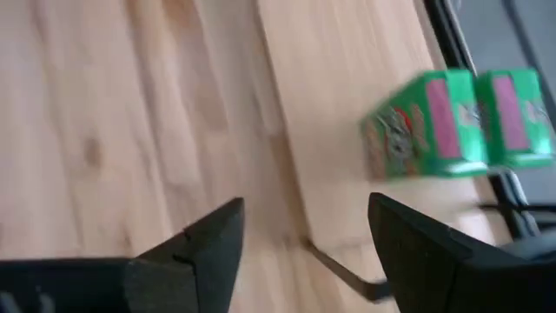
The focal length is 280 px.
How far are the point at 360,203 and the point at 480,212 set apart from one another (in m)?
0.190

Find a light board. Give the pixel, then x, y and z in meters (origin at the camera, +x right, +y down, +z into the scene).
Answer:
(347, 130), at (0.071, -0.029, 0.317)

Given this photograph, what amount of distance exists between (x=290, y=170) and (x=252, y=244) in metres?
0.098

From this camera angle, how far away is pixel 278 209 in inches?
13.23

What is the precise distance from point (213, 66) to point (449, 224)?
1.100 ft

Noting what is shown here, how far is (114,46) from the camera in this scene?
342mm

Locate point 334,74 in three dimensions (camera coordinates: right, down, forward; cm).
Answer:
(5.7, -9.5, 32.7)

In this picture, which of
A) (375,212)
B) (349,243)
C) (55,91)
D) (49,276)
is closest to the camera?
(49,276)

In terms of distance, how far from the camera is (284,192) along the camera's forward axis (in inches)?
13.39

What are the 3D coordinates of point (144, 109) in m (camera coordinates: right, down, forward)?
(-0.167, -0.055, 0.333)

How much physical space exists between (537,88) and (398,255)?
0.208m

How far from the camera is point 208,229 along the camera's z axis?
0.074m

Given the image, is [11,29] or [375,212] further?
[11,29]

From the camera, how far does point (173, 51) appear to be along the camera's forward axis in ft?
1.153

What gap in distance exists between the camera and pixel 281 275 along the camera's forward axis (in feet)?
1.061

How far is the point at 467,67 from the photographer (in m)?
0.381

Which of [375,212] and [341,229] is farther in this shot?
[341,229]

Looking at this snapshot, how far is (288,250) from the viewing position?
329mm
